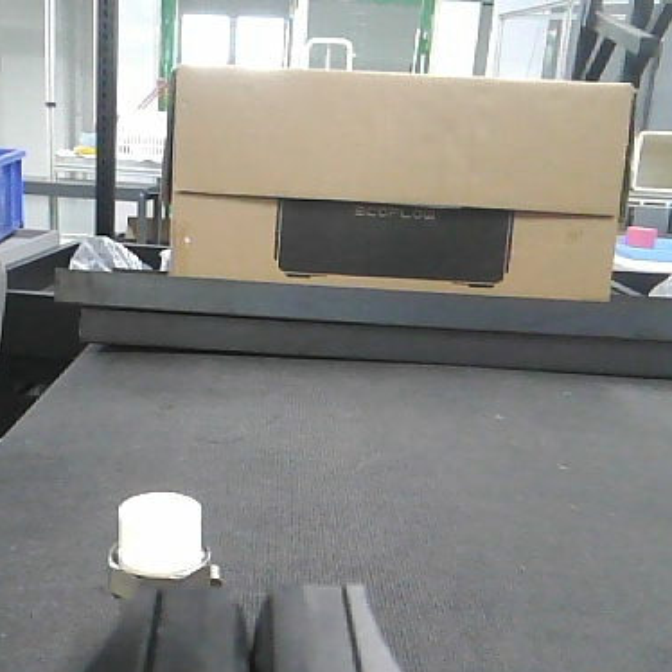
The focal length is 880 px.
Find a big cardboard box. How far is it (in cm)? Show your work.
Pixel: (324, 178)
Edges: (171, 171), (620, 193)
Span in pixels = √((620 − 171)² + (193 − 171)²) = 450 px
Real span ≈ 44.0 cm
Distance from the camera = focal length × real span / span in pixels = 880 × 44.0 / 450 = 86.0 cm
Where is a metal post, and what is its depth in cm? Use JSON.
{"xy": [114, 61], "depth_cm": 182.4}
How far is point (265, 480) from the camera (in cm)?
59.8
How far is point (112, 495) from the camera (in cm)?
56.6
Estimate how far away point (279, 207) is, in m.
0.870
